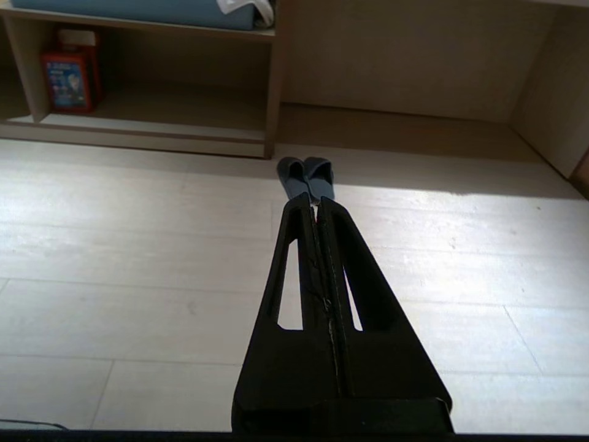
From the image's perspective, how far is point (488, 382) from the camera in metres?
0.833

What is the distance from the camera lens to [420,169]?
1525mm

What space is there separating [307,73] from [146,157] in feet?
2.788

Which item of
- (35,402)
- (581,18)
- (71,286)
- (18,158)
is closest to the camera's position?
(35,402)

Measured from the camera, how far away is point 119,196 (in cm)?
117.9

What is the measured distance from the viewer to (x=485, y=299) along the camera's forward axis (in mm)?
1026

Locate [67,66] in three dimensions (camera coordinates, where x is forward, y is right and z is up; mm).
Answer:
(1322, -778, 529)

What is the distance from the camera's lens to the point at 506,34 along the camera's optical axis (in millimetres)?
1733

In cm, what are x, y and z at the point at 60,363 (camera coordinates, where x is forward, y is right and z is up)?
(74.9, -45.6, -27.6)

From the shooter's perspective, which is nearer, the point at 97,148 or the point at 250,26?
the point at 250,26

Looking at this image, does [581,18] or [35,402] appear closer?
[35,402]

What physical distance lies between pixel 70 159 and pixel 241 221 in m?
0.645

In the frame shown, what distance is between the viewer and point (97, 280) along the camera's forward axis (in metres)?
0.921

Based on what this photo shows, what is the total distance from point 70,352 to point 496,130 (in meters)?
1.933

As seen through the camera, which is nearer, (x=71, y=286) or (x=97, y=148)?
(x=71, y=286)

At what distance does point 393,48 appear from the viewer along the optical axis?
1752 mm

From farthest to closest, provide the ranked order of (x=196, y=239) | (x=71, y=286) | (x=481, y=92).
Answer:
(x=481, y=92) > (x=196, y=239) > (x=71, y=286)

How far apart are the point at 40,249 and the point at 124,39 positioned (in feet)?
3.452

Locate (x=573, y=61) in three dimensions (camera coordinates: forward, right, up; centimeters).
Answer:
(158.4, 110.7, 63.4)

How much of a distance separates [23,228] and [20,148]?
44.6 centimetres

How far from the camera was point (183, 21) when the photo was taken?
1.184 m

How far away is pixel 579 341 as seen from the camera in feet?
3.131

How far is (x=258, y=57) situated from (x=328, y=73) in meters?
0.329
